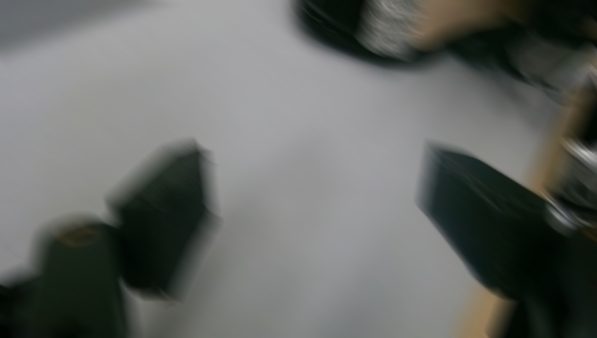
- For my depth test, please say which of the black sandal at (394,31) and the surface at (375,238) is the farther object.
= black sandal at (394,31)
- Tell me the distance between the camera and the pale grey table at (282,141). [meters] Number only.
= 0.164
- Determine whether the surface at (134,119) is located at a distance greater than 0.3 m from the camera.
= Nope.
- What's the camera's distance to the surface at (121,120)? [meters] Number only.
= 0.142
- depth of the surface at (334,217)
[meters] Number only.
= 0.156
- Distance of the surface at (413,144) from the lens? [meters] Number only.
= 0.194
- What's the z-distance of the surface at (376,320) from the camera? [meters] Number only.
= 0.142
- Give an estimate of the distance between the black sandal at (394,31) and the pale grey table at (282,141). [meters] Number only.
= 0.101
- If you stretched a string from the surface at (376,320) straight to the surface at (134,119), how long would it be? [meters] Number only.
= 0.148
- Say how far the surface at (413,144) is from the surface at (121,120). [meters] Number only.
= 0.164
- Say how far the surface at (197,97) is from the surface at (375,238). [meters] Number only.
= 0.118
